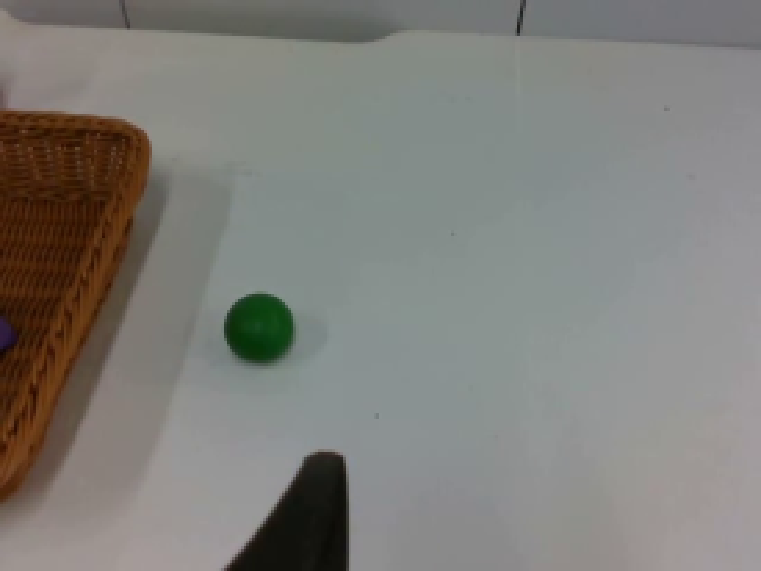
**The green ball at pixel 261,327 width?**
4.4 centimeters

